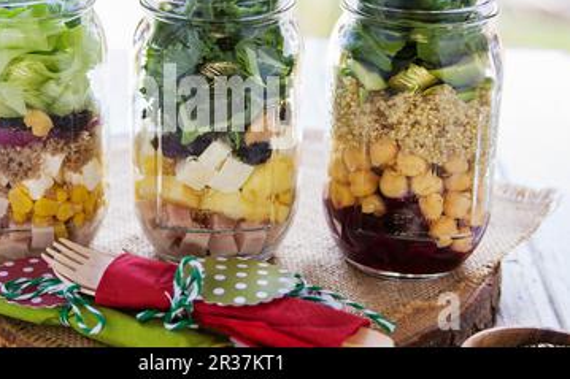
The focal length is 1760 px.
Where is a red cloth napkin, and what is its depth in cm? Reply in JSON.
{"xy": [229, 321], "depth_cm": 72.4}
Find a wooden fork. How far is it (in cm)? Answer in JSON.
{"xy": [99, 260], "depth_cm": 78.0}
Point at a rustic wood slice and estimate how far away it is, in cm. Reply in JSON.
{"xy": [70, 338], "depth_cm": 74.6}
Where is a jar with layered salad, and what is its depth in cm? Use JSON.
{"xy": [413, 105], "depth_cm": 76.0}
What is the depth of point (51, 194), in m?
0.794
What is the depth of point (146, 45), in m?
0.788
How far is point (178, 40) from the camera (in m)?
0.769
